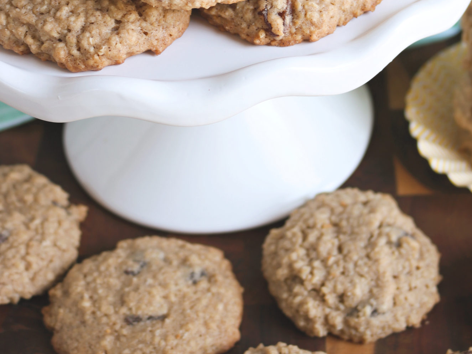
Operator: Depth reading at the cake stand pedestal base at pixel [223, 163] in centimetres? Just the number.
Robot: 42.1
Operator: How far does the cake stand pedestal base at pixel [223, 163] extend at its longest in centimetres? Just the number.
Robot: 10.8
